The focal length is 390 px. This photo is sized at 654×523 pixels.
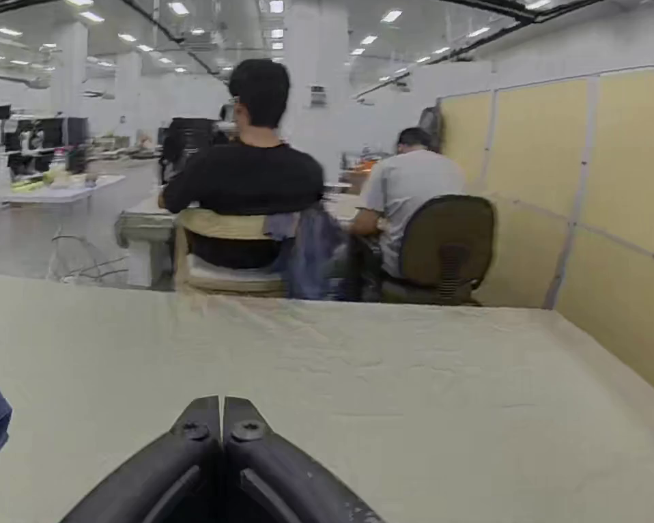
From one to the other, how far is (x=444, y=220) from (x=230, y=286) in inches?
31.97

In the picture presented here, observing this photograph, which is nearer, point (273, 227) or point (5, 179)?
point (273, 227)

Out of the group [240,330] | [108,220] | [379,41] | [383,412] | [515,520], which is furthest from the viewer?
[379,41]

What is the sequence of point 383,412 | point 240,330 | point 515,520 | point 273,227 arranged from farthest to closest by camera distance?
point 273,227 > point 240,330 > point 383,412 > point 515,520

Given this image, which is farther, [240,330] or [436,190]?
[436,190]

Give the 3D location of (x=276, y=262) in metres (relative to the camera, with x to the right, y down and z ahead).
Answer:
(-0.184, 0.004, 1.428)

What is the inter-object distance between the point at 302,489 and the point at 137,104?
26.437 feet

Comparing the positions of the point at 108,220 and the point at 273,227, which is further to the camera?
the point at 108,220

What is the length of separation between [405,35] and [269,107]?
734.1 cm

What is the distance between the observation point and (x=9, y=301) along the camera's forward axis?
828 millimetres

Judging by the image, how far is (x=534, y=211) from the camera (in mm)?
1881

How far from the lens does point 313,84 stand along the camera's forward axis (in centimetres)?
600.0

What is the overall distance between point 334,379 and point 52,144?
6.571m

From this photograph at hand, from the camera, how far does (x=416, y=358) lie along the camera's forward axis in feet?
2.943

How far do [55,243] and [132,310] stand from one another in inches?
43.01

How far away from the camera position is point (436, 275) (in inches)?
58.47

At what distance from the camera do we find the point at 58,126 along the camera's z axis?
5082 millimetres

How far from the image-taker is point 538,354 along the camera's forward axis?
951 millimetres

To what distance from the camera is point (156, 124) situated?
6731 millimetres

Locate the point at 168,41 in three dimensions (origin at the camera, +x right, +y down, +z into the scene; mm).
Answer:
(-2964, -4436, 6430)

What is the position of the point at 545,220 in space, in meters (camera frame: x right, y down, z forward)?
(1.117, -0.180, 1.790)

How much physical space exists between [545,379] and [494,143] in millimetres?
1874

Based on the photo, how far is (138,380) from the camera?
675 mm
